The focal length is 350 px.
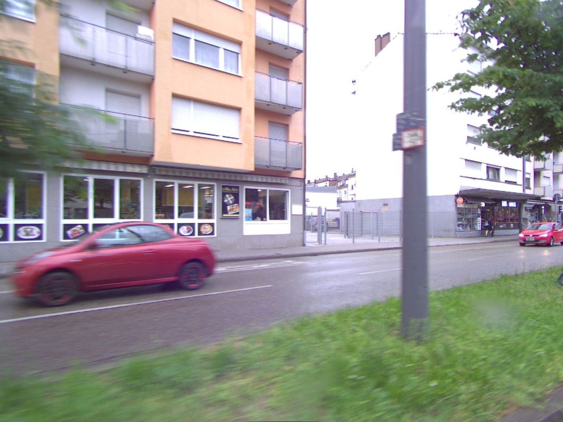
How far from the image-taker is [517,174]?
35984mm

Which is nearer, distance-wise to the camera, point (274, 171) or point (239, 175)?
point (239, 175)

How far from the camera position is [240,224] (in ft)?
55.6

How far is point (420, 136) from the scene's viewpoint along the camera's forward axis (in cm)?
364

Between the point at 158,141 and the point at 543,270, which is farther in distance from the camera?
the point at 158,141

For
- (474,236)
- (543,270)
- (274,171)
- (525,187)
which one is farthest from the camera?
(525,187)

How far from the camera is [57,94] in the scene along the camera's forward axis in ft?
5.63

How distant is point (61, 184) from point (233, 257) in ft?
17.7

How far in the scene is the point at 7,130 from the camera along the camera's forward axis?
2081mm

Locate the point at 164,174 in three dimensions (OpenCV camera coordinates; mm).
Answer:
(-4974, -1494, 14817)

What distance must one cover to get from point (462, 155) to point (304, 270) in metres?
25.2

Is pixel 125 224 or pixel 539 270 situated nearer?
pixel 539 270

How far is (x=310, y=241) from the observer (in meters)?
20.9

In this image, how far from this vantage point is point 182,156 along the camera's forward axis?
46.7 ft

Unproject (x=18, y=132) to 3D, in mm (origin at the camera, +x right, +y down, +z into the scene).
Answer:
(-1567, -449, 2074)

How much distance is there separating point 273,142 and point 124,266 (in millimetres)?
12243

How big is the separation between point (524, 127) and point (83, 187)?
7340mm

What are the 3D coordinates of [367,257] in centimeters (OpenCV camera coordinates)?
(344, 179, 1387)

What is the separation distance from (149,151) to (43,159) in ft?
40.4

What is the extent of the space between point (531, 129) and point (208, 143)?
11477 mm

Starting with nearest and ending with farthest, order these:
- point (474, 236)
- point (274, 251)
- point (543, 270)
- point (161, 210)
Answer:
1. point (543, 270)
2. point (274, 251)
3. point (161, 210)
4. point (474, 236)

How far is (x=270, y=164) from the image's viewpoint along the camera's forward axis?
55.3ft

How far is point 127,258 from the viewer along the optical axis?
21.8 ft
